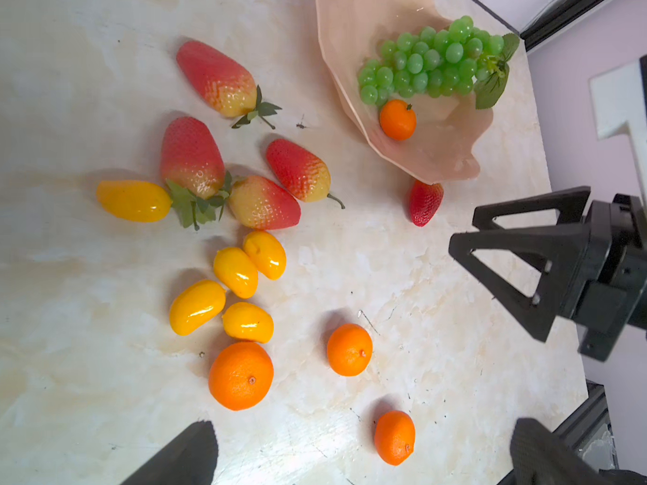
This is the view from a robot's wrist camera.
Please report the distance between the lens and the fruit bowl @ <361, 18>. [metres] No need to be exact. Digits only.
0.35
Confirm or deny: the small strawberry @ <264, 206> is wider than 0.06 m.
no
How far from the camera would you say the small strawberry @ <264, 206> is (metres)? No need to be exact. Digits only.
0.24
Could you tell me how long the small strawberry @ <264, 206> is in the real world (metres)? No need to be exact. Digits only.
0.06
